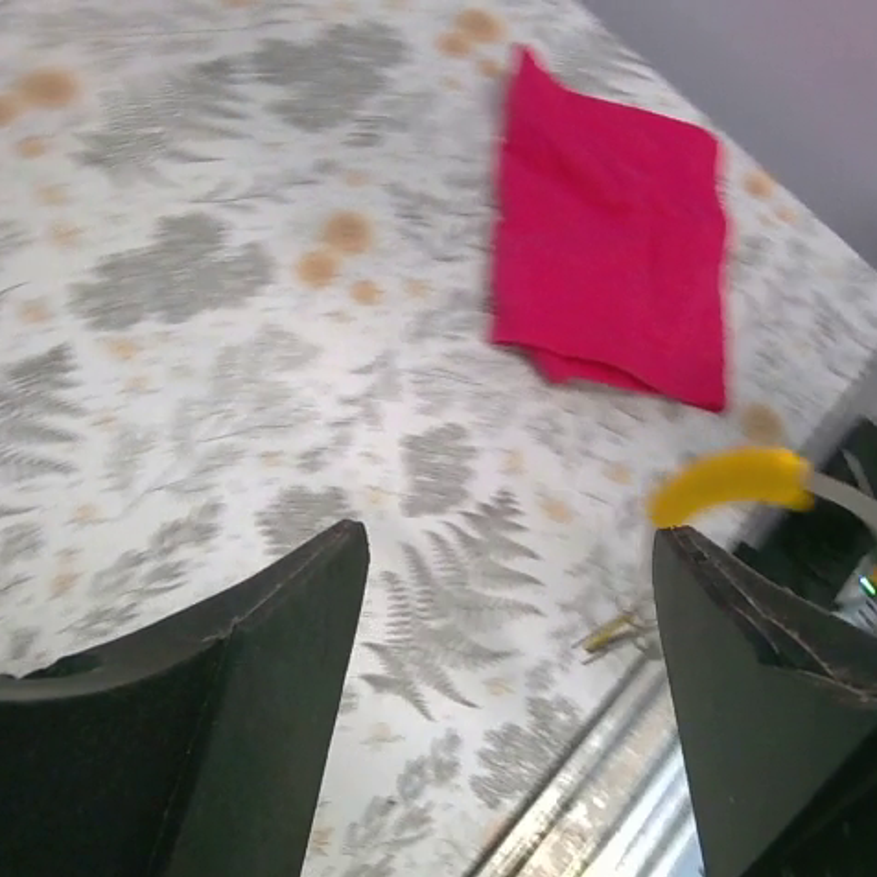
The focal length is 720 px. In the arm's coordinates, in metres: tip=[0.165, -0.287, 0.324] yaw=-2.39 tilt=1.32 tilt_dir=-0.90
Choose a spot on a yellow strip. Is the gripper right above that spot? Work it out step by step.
Yellow strip: pixel (747, 468)
Spot straight below the gripper: (362, 697)
Offset right in the picture ≈ 0.086 m
Offset up in the picture ≈ 0.041 m
Picture right, in the arm's axes = (cos(yaw), sin(yaw)) = (cos(-2.39), sin(-2.39)) = (-0.731, -0.683)
Picture up, in the arm's axes = (-sin(yaw), cos(yaw)) = (0.683, -0.731)
Move = offset right · picture right + offset up · picture up = 0.086 · (-0.731, -0.683) + 0.041 · (0.683, -0.731) = (-0.035, -0.089) m
Goal = tip + move = (0.165, -0.287) + (-0.035, -0.089) = (0.130, -0.376) m
Length of the move = √((-0.035)² + (-0.089)²) = 0.096 m
Lined up (within 0.02 m)? 0.096 ≥ 0.02, so no
